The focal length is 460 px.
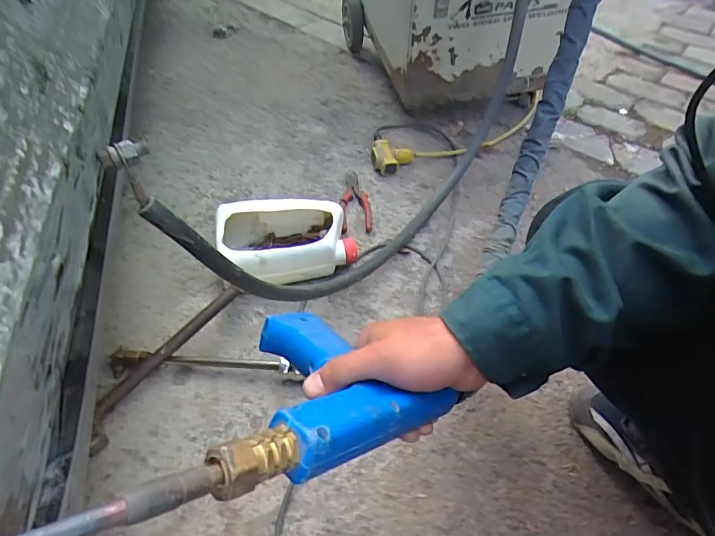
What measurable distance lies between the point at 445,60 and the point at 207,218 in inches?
22.79

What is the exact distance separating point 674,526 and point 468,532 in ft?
0.831

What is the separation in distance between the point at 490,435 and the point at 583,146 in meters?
0.745

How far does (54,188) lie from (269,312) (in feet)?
1.611

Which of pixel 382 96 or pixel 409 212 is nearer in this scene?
pixel 409 212

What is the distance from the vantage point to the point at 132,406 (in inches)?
26.10

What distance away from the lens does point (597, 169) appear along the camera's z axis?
1.030 m

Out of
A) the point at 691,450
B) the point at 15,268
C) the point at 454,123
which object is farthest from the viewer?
the point at 454,123

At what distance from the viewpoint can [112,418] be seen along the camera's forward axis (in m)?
0.652

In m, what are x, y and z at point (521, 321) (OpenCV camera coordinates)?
(0.115, 0.037, 0.323)

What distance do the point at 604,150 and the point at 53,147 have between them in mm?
1088

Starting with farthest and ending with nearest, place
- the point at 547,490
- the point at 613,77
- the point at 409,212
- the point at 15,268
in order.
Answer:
the point at 613,77 > the point at 409,212 > the point at 547,490 > the point at 15,268

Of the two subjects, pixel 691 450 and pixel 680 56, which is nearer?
pixel 691 450

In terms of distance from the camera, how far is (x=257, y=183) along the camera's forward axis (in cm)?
97.2

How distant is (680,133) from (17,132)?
45.2 centimetres

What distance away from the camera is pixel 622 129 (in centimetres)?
109.6

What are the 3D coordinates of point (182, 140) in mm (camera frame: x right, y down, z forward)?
(-408, -298, 1070)

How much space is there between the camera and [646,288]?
0.318 m

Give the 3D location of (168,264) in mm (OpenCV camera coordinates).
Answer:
(-338, -7, 819)

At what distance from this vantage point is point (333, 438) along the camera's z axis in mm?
265

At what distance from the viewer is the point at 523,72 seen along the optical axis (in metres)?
0.994

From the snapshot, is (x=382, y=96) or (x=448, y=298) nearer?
(x=448, y=298)

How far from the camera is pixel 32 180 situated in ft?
0.951
